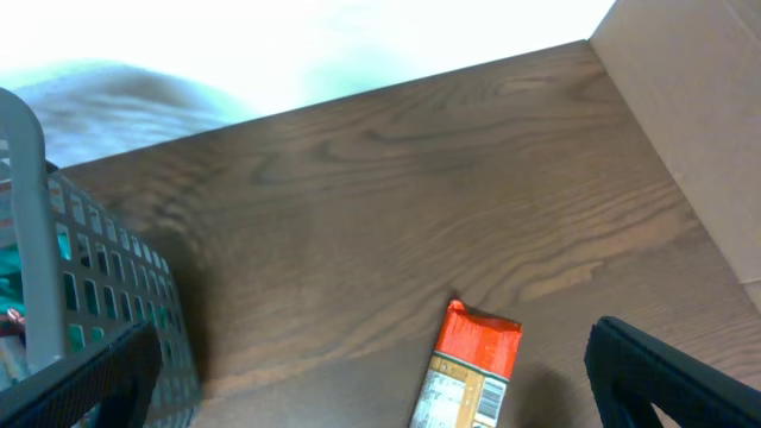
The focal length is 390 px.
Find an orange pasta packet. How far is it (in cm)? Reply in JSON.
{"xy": [471, 364], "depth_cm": 41.8}
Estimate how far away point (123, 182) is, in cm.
52.3
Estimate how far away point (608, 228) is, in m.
0.503
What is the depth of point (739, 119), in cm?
42.7
